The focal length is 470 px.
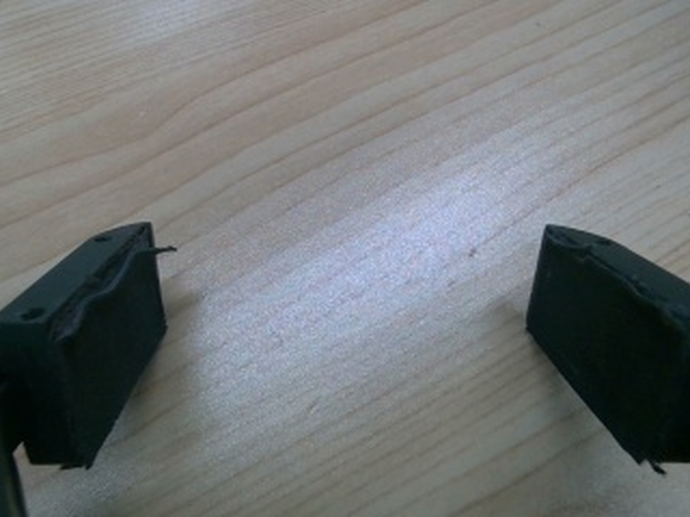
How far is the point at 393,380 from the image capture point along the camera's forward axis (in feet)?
0.326

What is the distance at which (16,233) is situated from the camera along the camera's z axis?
10.7 cm

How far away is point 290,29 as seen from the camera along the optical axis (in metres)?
0.141

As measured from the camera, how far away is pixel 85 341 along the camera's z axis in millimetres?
63

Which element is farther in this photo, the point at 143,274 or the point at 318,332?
the point at 318,332

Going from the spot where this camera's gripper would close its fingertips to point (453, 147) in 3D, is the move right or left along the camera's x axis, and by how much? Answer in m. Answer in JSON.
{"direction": "right", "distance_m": 0.031}

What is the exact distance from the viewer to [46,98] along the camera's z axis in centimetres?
12.4

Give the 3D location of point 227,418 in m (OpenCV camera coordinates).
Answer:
(-0.024, 0.033, 0.094)

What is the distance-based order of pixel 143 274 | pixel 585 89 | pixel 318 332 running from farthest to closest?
1. pixel 585 89
2. pixel 318 332
3. pixel 143 274

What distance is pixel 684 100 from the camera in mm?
138

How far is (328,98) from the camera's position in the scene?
0.130 m

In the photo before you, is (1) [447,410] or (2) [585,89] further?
(2) [585,89]

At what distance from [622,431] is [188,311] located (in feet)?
0.274

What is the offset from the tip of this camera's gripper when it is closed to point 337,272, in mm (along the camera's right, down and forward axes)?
(0, 8, 1)

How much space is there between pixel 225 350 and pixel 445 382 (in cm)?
4.7

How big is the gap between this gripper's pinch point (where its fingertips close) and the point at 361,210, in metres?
0.012

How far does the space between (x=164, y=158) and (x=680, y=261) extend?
13.0cm

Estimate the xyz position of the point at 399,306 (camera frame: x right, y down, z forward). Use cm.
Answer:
(1.2, 1.1, 10.6)

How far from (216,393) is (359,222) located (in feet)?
0.167

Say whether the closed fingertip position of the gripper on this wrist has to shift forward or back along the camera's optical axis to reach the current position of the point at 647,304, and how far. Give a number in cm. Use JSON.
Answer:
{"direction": "back", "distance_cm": 4.1}

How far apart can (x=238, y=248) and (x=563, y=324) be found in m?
0.070

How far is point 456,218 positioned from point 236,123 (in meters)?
0.063

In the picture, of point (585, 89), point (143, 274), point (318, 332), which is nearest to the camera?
point (143, 274)

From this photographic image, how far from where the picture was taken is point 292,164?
0.120 metres

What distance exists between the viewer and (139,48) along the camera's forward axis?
13.4 cm

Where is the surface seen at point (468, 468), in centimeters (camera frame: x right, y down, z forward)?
(2.4, 4.1, 9.3)
